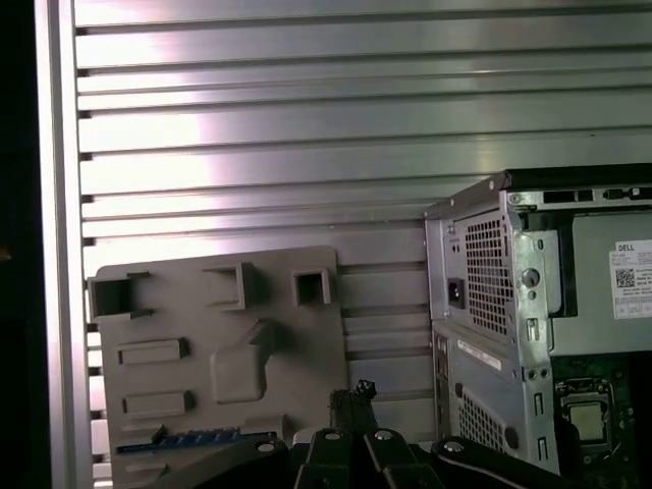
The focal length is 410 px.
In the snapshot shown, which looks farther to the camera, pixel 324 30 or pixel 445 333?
pixel 324 30

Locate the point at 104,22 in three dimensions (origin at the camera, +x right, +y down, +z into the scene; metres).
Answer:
(-0.208, -0.215, 0.377)

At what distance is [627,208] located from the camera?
216 millimetres

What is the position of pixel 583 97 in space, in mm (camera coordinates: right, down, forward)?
(249, -147, 384)

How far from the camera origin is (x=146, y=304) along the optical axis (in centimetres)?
36.3

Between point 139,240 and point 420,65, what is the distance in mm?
310

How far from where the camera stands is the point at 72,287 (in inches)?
14.50

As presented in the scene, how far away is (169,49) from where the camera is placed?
0.376 metres

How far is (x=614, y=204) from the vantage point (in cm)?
21.2

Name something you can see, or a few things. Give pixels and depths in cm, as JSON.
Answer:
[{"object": "grey fixture tray", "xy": [172, 316], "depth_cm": 36.2}]

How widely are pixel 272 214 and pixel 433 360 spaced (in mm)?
196

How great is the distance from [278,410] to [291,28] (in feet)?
1.161

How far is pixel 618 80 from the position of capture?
15.16 inches

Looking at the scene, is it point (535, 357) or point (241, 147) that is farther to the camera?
point (241, 147)

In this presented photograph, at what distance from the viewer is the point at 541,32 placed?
1.258ft

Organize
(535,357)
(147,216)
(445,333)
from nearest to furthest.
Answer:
1. (535,357)
2. (445,333)
3. (147,216)

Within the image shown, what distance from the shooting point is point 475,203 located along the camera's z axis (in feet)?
0.858

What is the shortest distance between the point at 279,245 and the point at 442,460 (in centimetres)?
28.1
